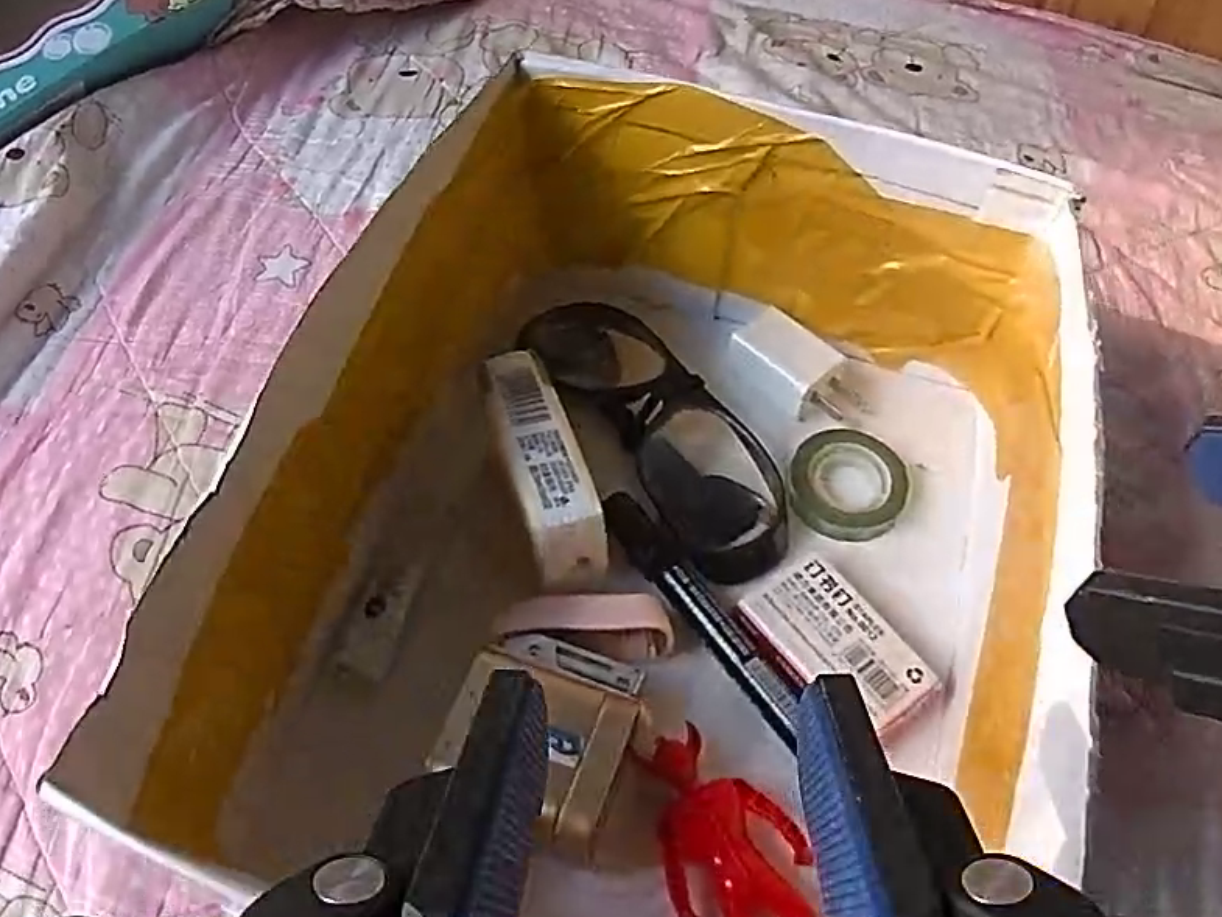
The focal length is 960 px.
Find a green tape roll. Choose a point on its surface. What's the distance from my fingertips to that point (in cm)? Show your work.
Where the fingertips would meet: pixel (667, 701), depth ≈ 13.1 cm
Green tape roll: pixel (850, 472), depth ≈ 38.8 cm
Ahead = object depth − fingertip depth = 38.8 − 13.1 = 25.7 cm
Right of the fingertips ≈ 7.5 cm
Down from the fingertips ≈ -2.6 cm
Straight-line distance = √(ahead² + right² + down²) = √(25.7² + 7.5² + (-2.6)²) = 26.9 cm
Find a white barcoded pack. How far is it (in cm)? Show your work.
Location: (542, 464)
Edge pixels: (506, 352), (586, 588)
Size in the image = √((586 − 506)² + (588 − 352)²) = 249 px
True size ≈ 8.9 cm
Depth = focal length × true size ÷ size in the image = 960 × 8.9 ÷ 249 = 34.3 cm
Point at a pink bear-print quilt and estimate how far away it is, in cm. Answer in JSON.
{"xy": [17, 394], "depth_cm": 38.1}
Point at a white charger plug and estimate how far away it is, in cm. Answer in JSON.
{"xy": [776, 368], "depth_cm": 40.1}
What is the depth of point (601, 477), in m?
0.374
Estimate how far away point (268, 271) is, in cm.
43.7
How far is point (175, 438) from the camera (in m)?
0.375
